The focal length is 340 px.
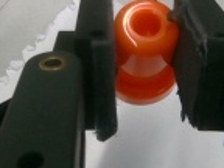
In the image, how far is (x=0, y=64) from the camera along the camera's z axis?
0.525ft

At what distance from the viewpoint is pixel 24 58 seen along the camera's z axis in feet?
0.535

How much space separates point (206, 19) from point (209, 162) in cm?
9.0

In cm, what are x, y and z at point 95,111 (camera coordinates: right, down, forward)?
(-0.4, 0.6, 8.2)

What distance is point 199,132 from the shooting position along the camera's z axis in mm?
159

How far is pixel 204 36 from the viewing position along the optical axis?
0.254 ft

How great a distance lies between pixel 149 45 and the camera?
9.6cm

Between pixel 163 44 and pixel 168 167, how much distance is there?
2.84 inches

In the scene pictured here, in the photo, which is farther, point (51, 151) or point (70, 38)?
point (70, 38)

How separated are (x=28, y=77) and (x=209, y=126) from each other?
0.150 ft

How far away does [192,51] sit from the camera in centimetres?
8.5

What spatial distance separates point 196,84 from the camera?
8.2 centimetres

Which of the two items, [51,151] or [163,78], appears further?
[163,78]

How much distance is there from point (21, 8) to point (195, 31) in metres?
0.118

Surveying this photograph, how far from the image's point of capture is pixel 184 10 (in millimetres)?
90

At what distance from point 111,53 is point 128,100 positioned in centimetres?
3.1

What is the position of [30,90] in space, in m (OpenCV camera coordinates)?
(-0.016, 0.001, 0.066)

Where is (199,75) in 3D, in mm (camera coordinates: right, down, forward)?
(21, -2, 80)

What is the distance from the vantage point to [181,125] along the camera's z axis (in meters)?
0.159

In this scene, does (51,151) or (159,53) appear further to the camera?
(159,53)
